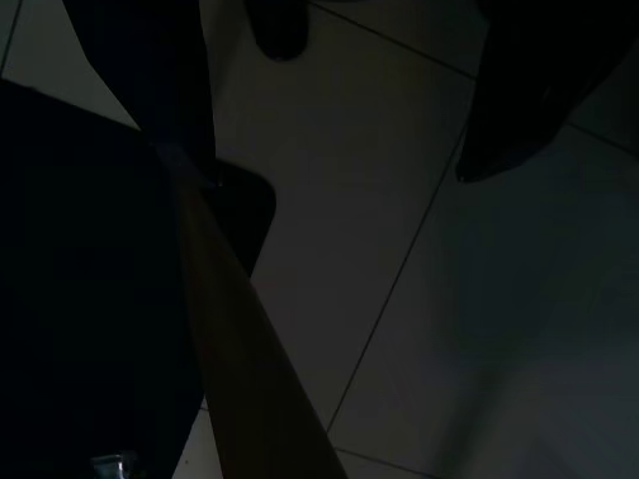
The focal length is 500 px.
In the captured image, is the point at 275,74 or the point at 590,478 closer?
the point at 275,74

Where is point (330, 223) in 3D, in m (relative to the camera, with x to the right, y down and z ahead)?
(0.014, -0.023, 0.714)

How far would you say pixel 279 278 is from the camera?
72.5 cm

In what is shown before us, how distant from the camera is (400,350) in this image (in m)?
0.795

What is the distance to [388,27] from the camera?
0.648m

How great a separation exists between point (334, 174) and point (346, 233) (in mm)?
89

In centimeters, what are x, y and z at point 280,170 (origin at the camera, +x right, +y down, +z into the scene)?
(-5.3, -9.4, 68.0)

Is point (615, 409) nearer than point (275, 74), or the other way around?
point (275, 74)

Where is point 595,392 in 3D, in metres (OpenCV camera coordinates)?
(0.475, 0.263, 0.885)

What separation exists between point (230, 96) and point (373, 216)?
25.6 cm

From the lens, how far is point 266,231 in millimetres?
698

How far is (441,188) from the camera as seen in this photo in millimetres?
727

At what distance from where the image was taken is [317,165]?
68.6 cm

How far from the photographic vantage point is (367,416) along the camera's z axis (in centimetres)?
81.7

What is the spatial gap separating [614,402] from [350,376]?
0.482 meters

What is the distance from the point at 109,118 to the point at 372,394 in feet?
1.850

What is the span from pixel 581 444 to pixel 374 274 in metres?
0.520

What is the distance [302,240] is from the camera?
714 millimetres

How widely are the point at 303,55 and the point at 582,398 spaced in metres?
0.738

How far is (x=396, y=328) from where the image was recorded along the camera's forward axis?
2.567ft
